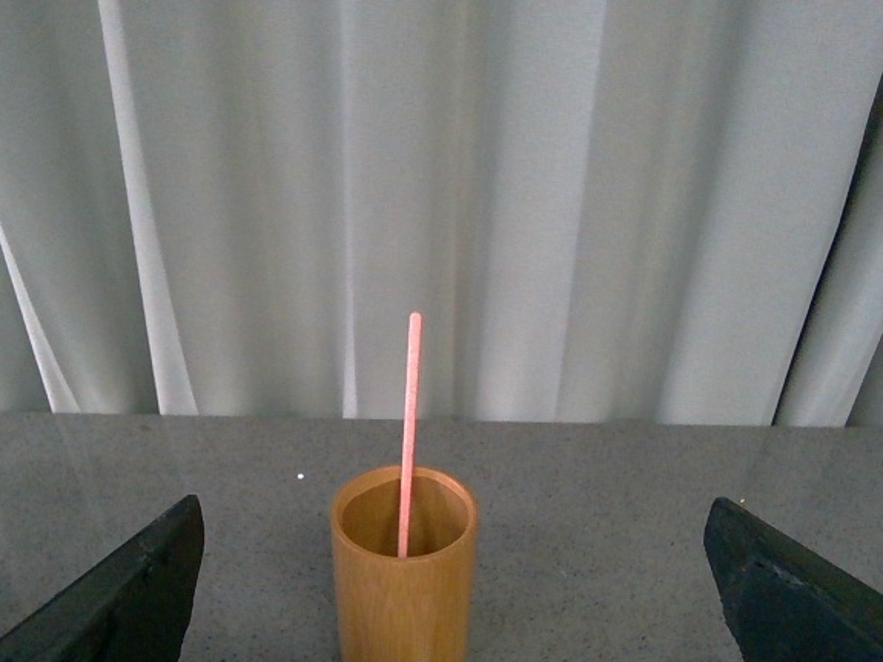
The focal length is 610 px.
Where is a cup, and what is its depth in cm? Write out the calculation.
Position in the image: (403, 607)
Opposite edges: (337, 589), (470, 589)
Size in the image = 470 - 337 = 133 px
Physical size ~ 7.4 cm
Distance = focal length * physical size / size in the image = 610 * 7.4 / 133 = 33.9 cm
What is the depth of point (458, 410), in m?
0.680
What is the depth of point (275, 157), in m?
0.552
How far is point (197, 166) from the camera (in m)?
0.526
